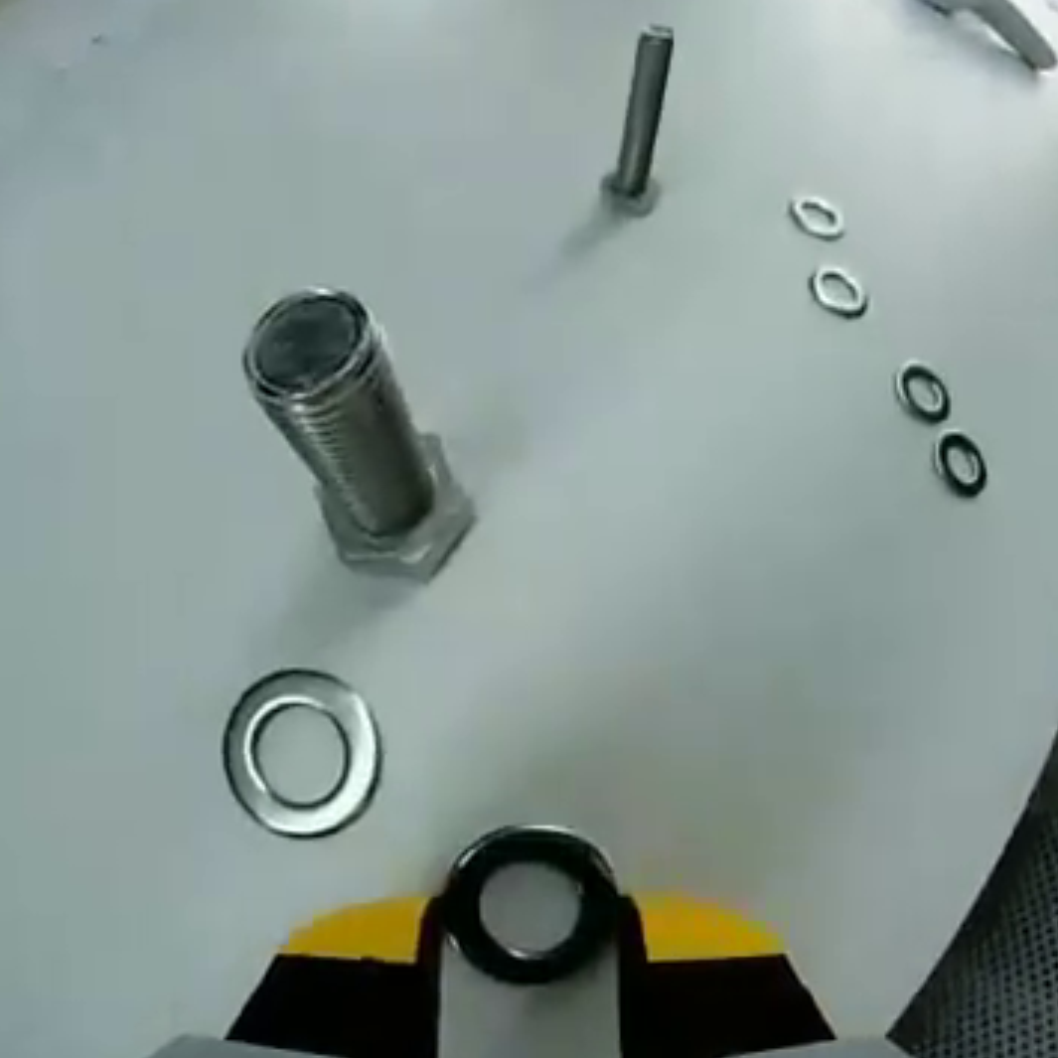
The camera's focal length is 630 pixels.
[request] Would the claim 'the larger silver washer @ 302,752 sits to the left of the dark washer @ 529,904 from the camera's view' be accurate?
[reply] yes
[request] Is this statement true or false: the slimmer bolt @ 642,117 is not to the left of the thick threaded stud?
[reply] true
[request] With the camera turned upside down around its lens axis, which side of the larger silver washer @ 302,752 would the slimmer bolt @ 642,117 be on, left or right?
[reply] left
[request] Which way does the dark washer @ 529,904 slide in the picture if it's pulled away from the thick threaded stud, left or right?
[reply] right
